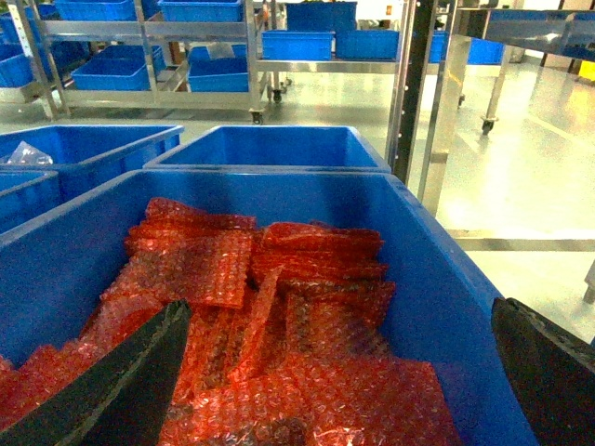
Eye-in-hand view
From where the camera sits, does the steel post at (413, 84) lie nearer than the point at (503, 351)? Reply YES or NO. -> NO
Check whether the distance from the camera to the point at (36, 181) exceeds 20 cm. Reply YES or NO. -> YES
